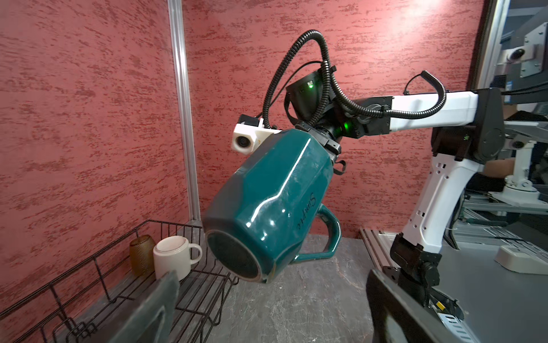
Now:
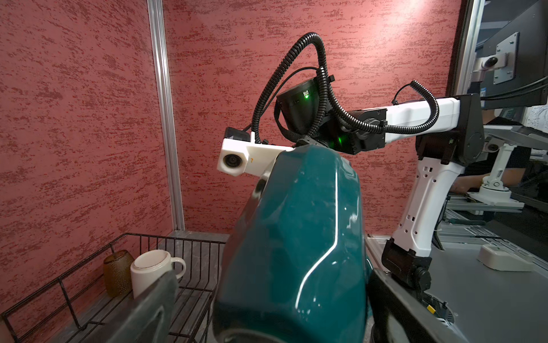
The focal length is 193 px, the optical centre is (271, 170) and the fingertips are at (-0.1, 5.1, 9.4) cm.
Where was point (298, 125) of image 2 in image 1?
[304, 112]
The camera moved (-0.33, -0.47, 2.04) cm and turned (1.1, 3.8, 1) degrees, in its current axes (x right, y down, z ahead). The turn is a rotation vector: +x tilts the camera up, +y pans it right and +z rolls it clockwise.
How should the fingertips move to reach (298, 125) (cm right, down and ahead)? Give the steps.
In image 1: (304, 112)
Lens distortion: small
With the camera's turn undone = (304, 112) rotated by (-1.1, -3.8, -1) degrees = (290, 116)
Disparity in y = 116 - 125 = -9 px, too small to triangulate
Depth by eye ~ 26.7 cm
Right of the camera ~ 3.6 cm
Down from the camera ~ -5.9 cm
Offset = (right, down, depth) - fingertips = (3.6, -5.9, 26.7) - (-0.1, 5.1, 9.4) = (3.7, -11.0, 17.3) cm
Between the fingers? no
